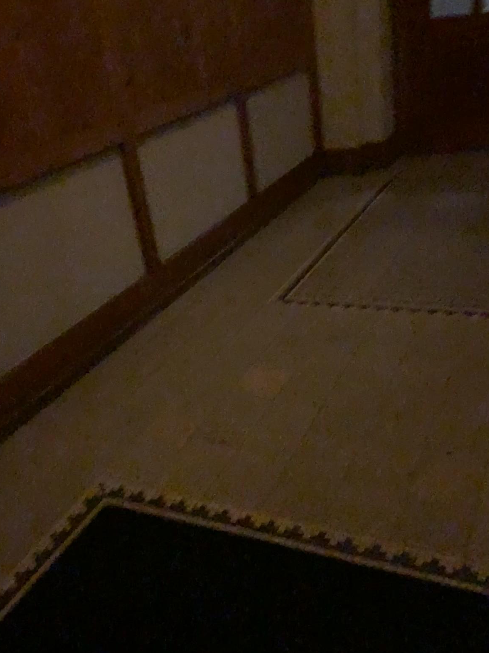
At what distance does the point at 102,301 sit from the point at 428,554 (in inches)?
75.2

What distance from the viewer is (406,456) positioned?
2.19 m

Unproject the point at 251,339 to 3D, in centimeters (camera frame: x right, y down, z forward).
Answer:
(3, 6, 303)

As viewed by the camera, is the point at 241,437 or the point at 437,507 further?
the point at 241,437

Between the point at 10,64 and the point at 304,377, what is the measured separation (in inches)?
63.7

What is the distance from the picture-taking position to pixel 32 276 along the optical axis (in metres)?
2.72

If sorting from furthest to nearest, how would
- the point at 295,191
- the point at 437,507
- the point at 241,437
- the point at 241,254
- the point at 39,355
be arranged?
the point at 295,191, the point at 241,254, the point at 39,355, the point at 241,437, the point at 437,507

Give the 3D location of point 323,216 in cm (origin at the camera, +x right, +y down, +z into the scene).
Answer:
(53, -73, 446)

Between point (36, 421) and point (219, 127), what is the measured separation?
2.15 m

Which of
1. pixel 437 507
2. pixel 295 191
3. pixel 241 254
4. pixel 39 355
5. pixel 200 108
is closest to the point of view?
pixel 437 507

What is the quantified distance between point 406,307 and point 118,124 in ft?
5.17

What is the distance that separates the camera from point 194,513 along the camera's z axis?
206 centimetres

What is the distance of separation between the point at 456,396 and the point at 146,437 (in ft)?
3.73

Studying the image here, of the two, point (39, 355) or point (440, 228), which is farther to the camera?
point (440, 228)

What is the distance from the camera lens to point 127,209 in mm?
3244

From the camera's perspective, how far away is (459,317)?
2973 millimetres

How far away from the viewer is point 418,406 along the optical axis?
243 cm

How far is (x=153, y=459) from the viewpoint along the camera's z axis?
2332 millimetres

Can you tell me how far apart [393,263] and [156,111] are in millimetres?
1460

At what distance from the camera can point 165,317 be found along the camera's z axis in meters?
3.35

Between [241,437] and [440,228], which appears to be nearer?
[241,437]

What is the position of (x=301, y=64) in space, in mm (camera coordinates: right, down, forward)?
(424, -1942, 4965)

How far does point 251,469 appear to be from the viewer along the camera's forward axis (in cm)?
222
